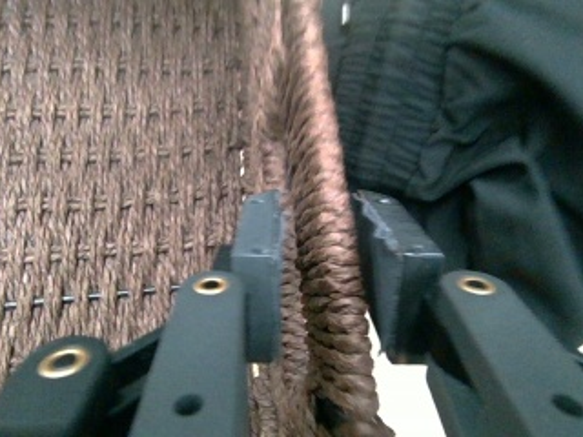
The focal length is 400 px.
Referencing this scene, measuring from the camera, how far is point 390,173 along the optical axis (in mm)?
181

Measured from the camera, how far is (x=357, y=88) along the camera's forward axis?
18.7 cm

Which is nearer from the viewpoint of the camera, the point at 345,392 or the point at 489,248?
the point at 345,392

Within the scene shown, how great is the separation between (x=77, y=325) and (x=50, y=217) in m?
0.054

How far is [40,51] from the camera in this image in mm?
214

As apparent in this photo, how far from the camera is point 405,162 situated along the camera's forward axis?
0.178 meters

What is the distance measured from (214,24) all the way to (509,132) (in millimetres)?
174

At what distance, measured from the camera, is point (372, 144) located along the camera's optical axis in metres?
0.183

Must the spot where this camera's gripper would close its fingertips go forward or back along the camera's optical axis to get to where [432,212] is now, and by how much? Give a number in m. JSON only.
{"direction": "forward", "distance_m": 0.065}

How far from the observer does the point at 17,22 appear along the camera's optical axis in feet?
0.713

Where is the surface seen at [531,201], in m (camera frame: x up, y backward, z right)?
(0.006, -0.146, 0.087)

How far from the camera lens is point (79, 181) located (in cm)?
19.4

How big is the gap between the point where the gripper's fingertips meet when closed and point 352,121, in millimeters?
95

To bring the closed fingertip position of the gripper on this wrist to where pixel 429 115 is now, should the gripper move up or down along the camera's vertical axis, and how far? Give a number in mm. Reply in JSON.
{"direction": "up", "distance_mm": 46}

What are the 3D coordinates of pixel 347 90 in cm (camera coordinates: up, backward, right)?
(6.2, -19.3, 2.7)

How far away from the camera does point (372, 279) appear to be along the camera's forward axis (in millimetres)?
88

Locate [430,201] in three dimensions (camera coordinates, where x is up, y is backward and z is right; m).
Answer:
(0.008, -0.174, 0.061)

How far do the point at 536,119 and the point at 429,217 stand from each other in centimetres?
5.6

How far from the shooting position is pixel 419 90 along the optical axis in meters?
0.169

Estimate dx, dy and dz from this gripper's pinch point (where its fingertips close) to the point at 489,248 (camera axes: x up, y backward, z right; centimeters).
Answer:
(-1.0, -4.8, 7.2)

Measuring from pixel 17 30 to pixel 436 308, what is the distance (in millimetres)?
261

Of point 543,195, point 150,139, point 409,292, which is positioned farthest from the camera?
point 150,139

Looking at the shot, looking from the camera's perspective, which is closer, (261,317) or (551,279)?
(261,317)

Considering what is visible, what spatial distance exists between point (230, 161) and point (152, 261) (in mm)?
65

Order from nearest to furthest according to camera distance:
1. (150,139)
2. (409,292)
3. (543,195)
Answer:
(409,292), (543,195), (150,139)

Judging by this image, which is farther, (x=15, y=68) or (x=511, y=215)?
(x=15, y=68)
